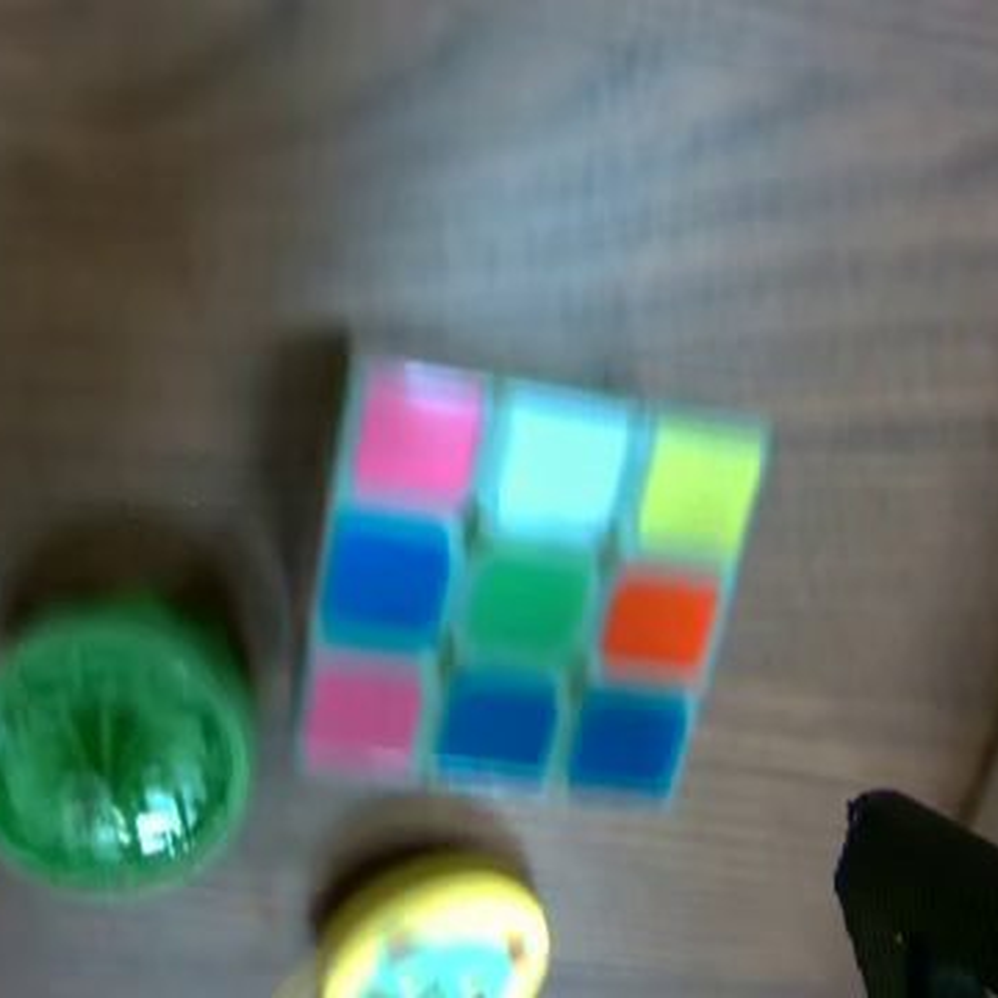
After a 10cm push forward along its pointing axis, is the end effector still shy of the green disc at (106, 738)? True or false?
False
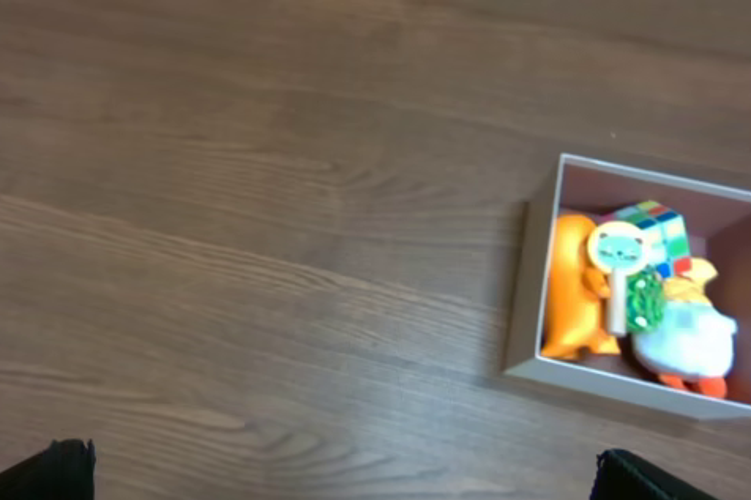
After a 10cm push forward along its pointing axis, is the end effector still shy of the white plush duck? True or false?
True
